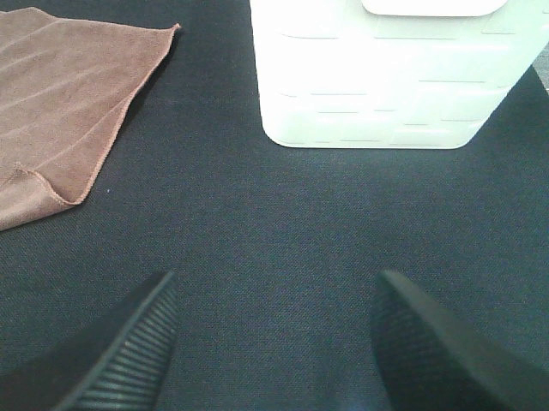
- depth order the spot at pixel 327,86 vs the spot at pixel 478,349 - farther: the spot at pixel 327,86
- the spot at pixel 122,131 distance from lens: 0.443 metres
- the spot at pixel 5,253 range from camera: 0.370 metres
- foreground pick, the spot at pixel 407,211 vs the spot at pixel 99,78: the spot at pixel 407,211
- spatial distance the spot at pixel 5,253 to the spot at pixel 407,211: 0.356 metres
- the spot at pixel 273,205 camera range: 0.402 metres
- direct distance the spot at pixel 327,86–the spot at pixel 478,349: 0.294 metres
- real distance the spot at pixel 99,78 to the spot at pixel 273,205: 0.249 metres
